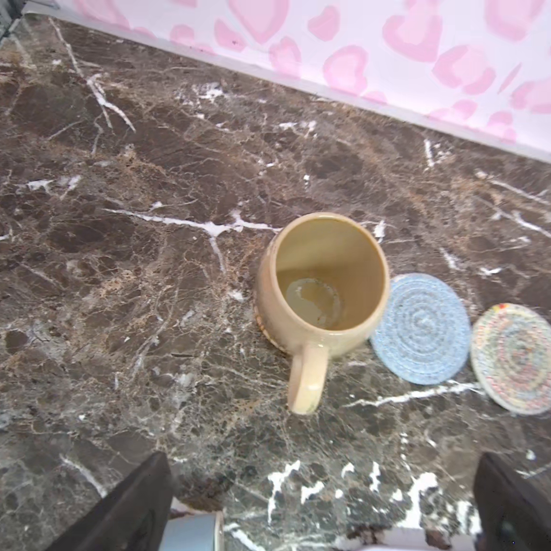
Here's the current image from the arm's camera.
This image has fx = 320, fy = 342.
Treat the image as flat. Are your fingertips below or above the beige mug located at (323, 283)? The fingertips appear below the beige mug located at (323, 283) in the image.
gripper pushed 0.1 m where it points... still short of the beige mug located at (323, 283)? Yes.
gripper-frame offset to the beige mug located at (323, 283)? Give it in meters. Shift 0.006 m to the right, 0.050 m down and 0.221 m forward.
